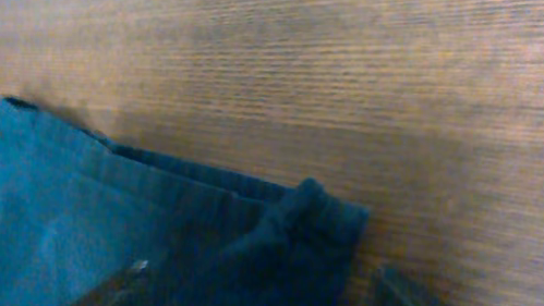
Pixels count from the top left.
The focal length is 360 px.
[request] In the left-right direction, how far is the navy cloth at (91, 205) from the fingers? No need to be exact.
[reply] 8 cm left
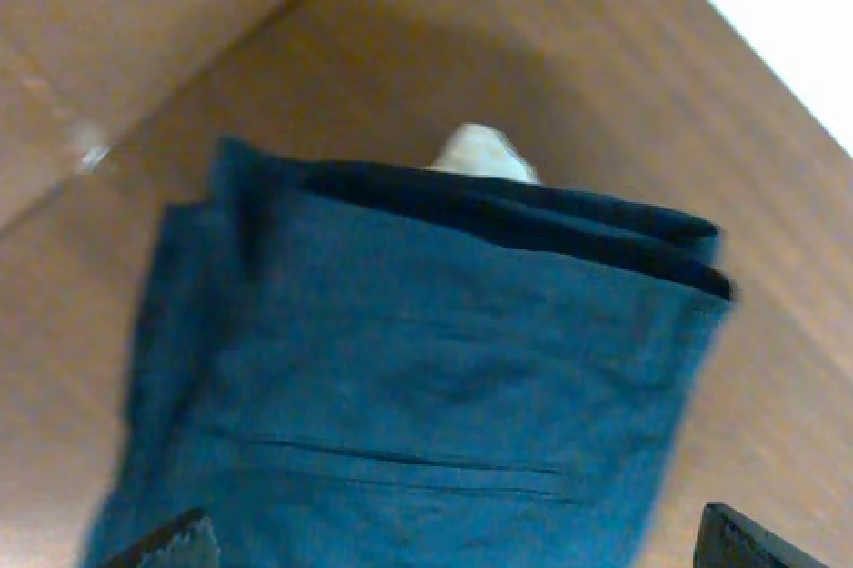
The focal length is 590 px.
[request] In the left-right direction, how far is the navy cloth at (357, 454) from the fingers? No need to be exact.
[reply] 5 cm left
